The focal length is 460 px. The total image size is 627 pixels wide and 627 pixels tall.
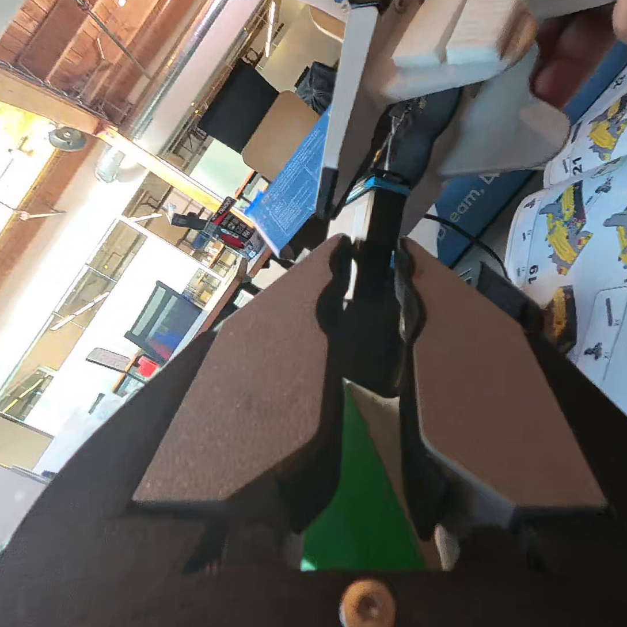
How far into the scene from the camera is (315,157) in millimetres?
354

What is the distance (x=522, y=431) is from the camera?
7.2cm

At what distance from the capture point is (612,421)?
0.071 meters

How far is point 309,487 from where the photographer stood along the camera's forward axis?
7.4cm

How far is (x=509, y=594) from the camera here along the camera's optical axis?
5.1 cm

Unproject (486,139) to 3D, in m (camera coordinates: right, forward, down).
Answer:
(0.064, 0.158, -0.063)

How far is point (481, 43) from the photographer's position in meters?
0.114

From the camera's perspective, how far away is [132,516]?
6.8 cm

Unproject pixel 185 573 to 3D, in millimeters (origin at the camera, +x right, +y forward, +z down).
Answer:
(-15, 61, 31)

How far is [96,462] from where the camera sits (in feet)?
0.248

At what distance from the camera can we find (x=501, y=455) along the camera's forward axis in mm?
69
